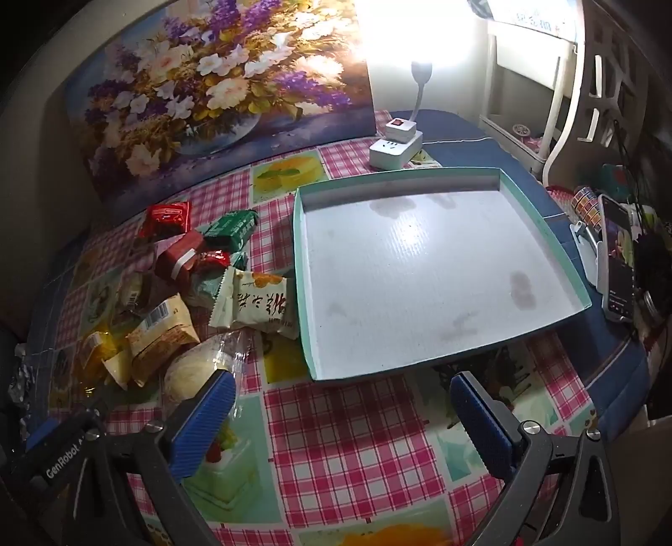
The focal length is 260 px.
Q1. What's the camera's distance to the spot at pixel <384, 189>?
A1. 30.5 centimetres

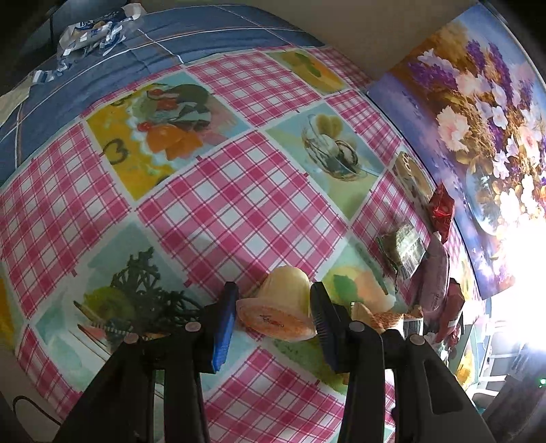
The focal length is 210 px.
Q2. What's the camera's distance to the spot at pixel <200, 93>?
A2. 16.0 centimetres

